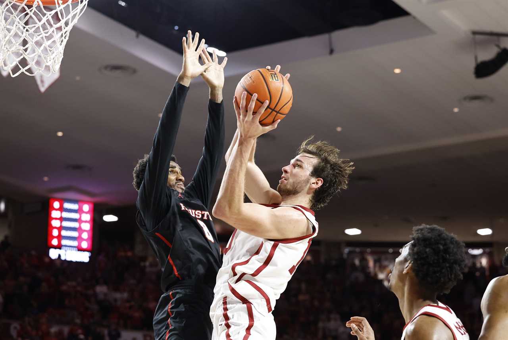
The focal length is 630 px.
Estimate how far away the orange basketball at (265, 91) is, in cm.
292.4
